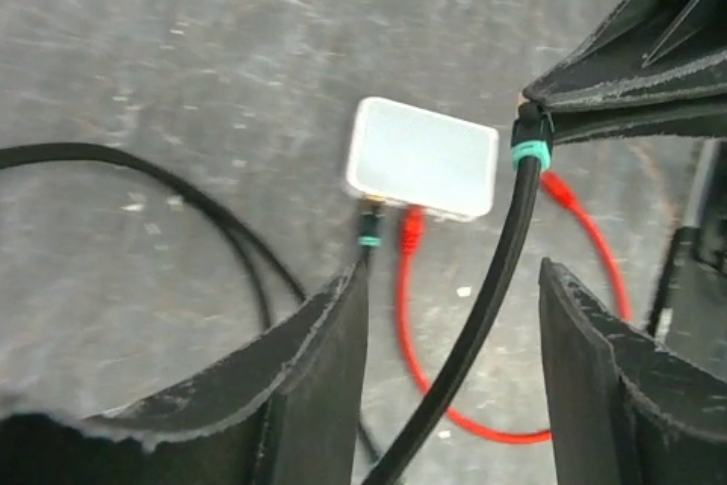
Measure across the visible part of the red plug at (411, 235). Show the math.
True size: about 3.6 cm
Endpoints: (409, 256), (416, 205)
Apparent size = sqrt((416 - 409)^2 + (256 - 205)^2) = 51 px
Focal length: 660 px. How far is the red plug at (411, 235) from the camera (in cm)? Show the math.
Distance from the camera = focal length * true size / apparent size = 660 * 3.6 / 51 = 46.6 cm
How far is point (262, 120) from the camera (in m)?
0.450
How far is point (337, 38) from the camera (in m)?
0.487
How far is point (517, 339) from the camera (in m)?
0.480
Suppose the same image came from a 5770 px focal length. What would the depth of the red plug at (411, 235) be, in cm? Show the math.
Distance from the camera = focal length * true size / apparent size = 5770 * 3.6 / 51 = 407.3 cm
